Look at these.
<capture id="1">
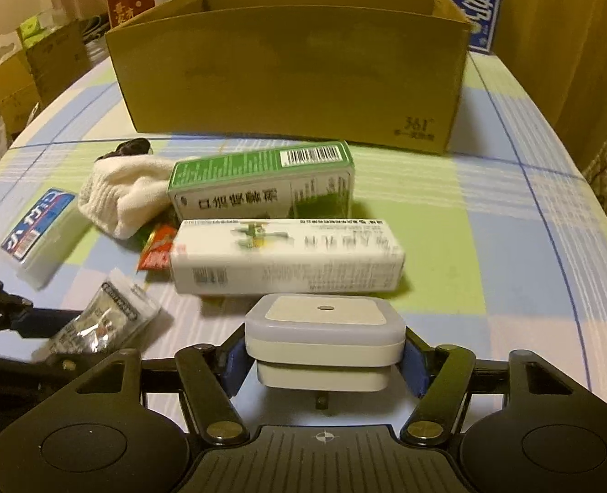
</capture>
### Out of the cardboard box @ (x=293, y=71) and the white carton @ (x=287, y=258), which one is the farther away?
the cardboard box

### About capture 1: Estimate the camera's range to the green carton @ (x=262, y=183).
around 20.2 cm

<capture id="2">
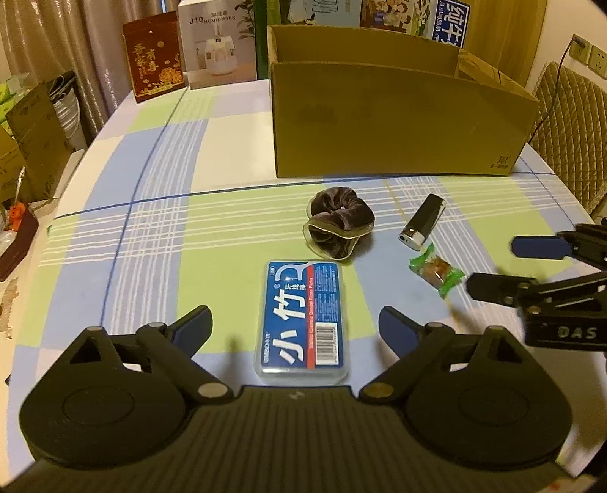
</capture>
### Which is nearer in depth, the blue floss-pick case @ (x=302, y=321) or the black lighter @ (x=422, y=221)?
the blue floss-pick case

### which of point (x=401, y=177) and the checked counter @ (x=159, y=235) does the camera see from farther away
point (x=401, y=177)

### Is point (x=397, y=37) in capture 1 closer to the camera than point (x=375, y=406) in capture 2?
no

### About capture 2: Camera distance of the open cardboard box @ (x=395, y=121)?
around 25.0 cm

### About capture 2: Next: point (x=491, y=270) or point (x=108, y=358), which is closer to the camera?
point (x=108, y=358)

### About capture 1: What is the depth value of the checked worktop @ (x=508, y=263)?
around 21.3 cm

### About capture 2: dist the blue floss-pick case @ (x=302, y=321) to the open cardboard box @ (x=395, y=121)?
around 20.7 cm

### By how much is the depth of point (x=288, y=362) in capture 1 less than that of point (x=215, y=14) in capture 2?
25.0 cm

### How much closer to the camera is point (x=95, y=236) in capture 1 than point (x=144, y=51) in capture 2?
12.8 cm

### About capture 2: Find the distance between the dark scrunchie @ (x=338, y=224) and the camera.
around 21.6 cm

